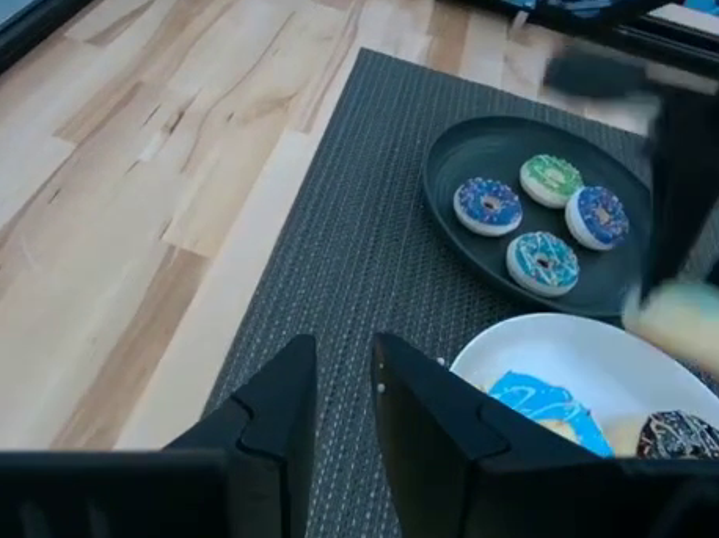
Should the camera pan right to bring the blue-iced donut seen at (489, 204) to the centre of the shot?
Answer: Yes.
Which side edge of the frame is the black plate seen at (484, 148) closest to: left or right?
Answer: Right.
